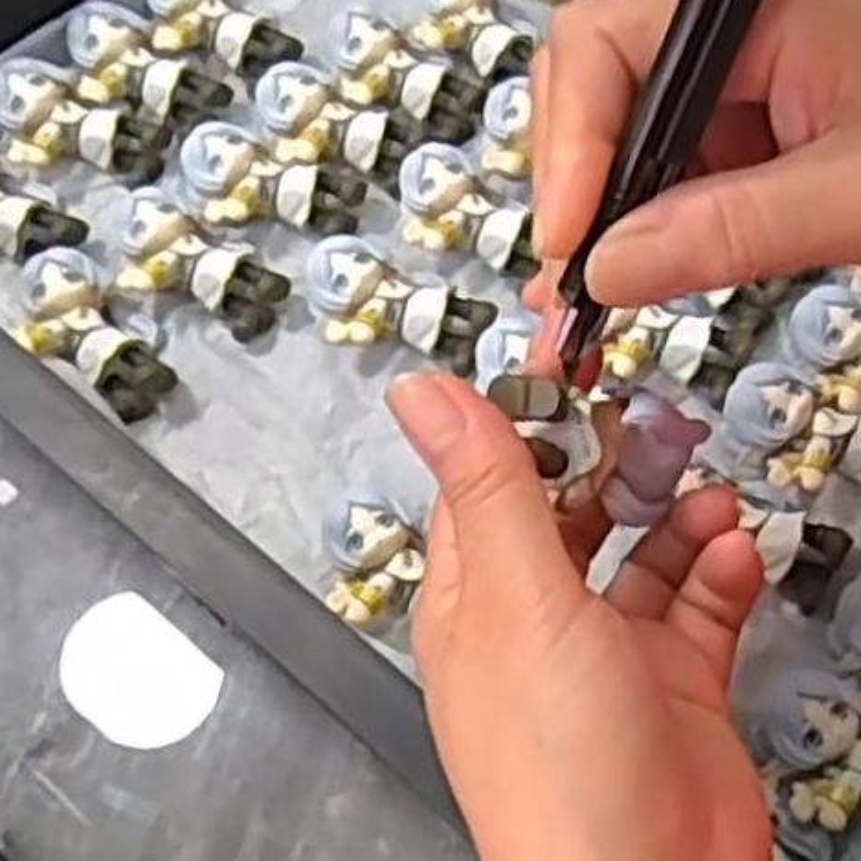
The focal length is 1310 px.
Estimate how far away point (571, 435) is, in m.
0.282
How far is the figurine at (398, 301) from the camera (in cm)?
43.3
